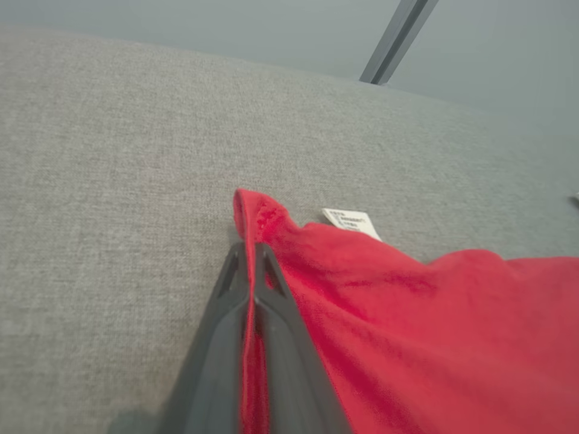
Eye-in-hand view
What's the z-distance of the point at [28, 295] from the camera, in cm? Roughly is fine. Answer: Measured from the camera, the point at [28, 295] is 8cm away.
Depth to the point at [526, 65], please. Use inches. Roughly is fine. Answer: Along the camera's viewing axis, the point at [526, 65] is 25in out.
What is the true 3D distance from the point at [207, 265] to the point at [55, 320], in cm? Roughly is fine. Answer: Between the point at [207, 265] and the point at [55, 320], the distance is 5cm.
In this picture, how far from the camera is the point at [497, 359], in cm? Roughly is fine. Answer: The range from the camera to the point at [497, 359] is 12cm.
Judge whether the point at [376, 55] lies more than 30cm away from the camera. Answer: Yes.
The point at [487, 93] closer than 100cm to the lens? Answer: Yes.
